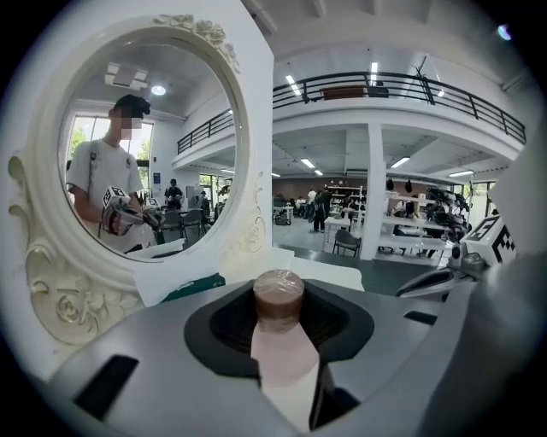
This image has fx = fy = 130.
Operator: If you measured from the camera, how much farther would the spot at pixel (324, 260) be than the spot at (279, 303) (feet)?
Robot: 6.4 feet
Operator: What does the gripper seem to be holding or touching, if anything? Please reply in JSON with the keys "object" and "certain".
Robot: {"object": "pinkish-brown rounded item with a shiny, clear-looking top", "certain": false}
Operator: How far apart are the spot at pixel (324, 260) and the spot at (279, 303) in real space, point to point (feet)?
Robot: 7.3 feet
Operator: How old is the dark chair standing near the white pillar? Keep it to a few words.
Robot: Can't tell from the photo.
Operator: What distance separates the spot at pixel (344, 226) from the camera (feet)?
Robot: 8.9 feet
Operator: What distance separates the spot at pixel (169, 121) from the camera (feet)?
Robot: 11.7 feet
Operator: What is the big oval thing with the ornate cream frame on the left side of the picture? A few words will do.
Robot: A mirror.
